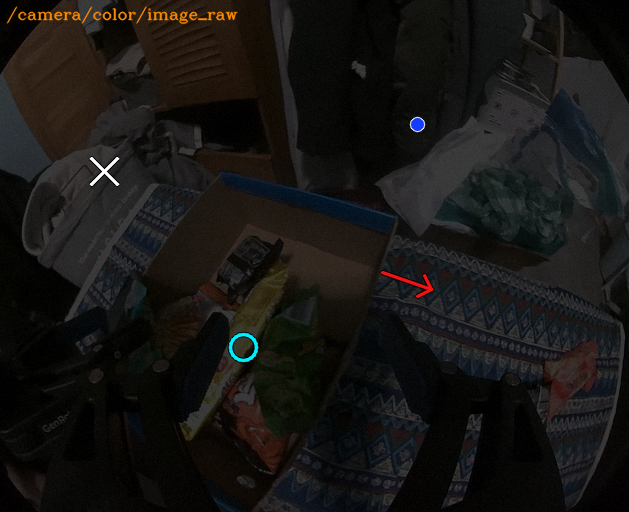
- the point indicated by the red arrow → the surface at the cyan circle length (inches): 9
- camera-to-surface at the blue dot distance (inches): 14
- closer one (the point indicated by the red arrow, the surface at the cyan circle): surface at the cyan circle
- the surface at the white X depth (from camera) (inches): 14
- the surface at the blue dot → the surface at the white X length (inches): 25
